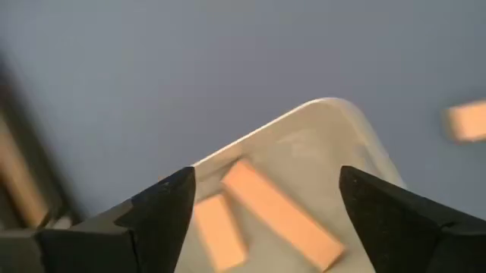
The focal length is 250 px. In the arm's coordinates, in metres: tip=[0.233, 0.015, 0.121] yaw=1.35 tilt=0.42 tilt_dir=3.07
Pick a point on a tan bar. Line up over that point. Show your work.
Tan bar: pixel (248, 186)
Where the gripper would land: (265, 167)
Offset right in the image ≈ -0.015 m
Offset up in the image ≈ -0.016 m
Image right, in the arm's axes = (cos(yaw), sin(yaw)) = (cos(1.35), sin(1.35)) = (0.219, 0.976)
Image up, in the arm's axes = (-sin(yaw), cos(yaw)) = (-0.976, 0.219)
Move = offset right × image right + offset up × image up = -0.015 × (0.219, 0.976) + (-0.016) × (-0.976, 0.219) = (0.012, -0.018) m
Goal = tip + move = (0.233, 0.015) + (0.012, -0.018) = (0.245, -0.003) m
Distance to move = √(0.012² + (-0.018)²) = 0.022 m
Lined up already (within 0.02 m)? 0.022 ≥ 0.02, so no
